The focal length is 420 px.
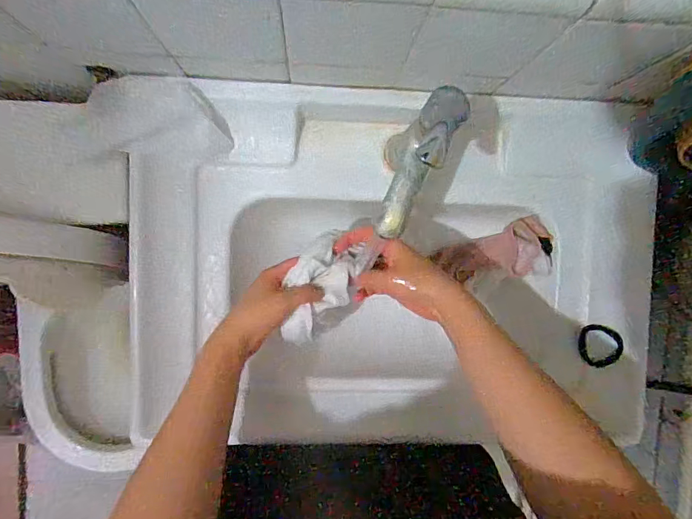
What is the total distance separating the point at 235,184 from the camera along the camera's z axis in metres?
0.476

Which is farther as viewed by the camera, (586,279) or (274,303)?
(586,279)

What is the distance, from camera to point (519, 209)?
1.721 feet

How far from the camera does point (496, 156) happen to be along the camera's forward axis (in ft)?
1.628

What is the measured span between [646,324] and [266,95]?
1.695ft

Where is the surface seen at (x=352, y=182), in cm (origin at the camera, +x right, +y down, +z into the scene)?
(0.8, -9.2, 49.8)

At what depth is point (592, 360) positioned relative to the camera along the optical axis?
0.509 metres

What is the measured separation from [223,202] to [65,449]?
0.969 ft

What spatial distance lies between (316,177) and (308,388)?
0.249 metres

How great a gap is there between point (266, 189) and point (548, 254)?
1.148 feet

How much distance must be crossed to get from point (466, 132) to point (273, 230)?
25.4cm

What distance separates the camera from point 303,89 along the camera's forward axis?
1.461 ft

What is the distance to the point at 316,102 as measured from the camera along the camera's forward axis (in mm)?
455

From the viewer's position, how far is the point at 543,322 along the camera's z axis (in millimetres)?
529

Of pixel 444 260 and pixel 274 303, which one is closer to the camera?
pixel 274 303

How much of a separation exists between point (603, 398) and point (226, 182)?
1.688 feet

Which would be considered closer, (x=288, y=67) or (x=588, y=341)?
(x=288, y=67)

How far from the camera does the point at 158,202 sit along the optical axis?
0.453 m

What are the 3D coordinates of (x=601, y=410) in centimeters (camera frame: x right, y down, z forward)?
(31.0, 18.3, 50.6)

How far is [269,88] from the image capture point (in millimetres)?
443

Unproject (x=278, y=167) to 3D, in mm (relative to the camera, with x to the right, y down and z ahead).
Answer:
(-77, -106, 478)
